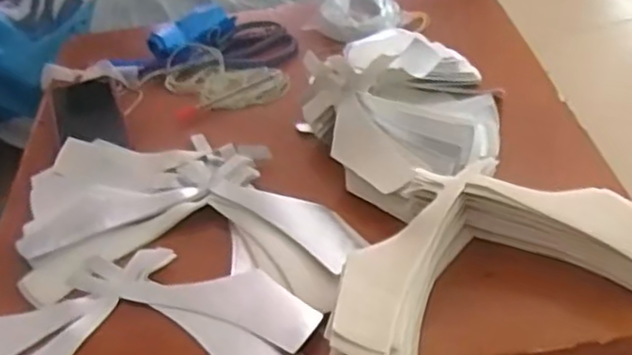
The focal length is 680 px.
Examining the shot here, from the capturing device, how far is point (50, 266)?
0.638 metres

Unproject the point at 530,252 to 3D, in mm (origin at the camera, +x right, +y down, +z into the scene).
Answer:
(190, 66, 602)

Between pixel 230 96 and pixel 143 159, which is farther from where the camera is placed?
pixel 230 96

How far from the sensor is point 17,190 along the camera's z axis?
74.6 cm

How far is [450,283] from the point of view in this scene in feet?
1.940

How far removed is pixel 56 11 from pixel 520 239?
1.061m

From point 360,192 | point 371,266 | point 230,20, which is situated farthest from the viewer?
point 230,20

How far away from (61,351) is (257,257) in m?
0.178

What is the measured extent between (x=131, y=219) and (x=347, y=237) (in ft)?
0.700

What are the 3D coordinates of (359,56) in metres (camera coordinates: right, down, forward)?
(0.050, -0.139, 0.775)

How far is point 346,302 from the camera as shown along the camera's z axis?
51.9 cm

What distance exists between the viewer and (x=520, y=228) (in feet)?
1.983

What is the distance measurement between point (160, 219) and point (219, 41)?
33.3 centimetres

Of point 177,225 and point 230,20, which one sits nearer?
point 177,225

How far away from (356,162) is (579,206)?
217 mm

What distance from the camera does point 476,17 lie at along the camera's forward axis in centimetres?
96.9

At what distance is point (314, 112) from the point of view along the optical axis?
2.440 ft

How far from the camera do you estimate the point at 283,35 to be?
3.020 ft

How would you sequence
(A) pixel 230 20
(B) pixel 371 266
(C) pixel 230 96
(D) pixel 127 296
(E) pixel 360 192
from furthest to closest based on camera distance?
(A) pixel 230 20 → (C) pixel 230 96 → (E) pixel 360 192 → (D) pixel 127 296 → (B) pixel 371 266

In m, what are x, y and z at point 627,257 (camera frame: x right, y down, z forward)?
(0.255, 0.065, 0.552)

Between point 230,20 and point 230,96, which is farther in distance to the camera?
point 230,20

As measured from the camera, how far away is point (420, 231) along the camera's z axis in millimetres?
571

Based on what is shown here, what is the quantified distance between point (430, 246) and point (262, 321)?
0.496 feet
